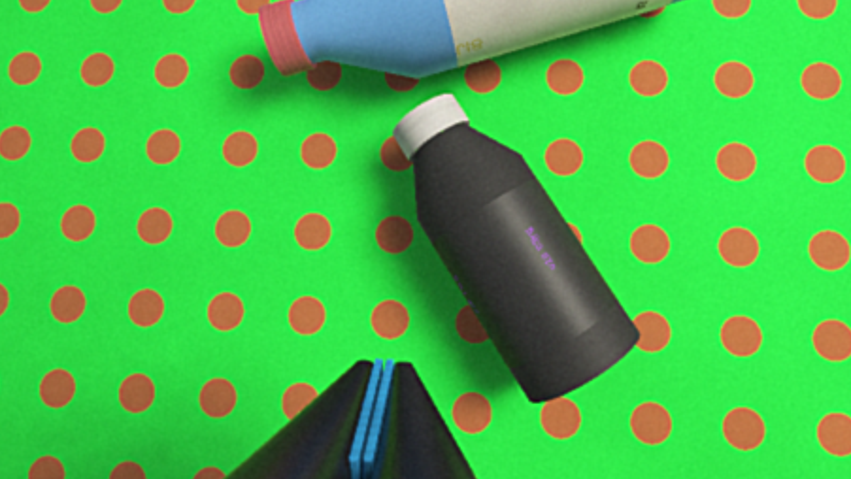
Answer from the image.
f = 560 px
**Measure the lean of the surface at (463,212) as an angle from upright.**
71°.

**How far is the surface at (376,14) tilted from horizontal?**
39°.

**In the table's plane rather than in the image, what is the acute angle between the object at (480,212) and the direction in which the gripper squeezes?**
56°.

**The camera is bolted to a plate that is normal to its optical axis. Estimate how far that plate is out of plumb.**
84°.

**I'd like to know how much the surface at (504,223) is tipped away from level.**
6°.

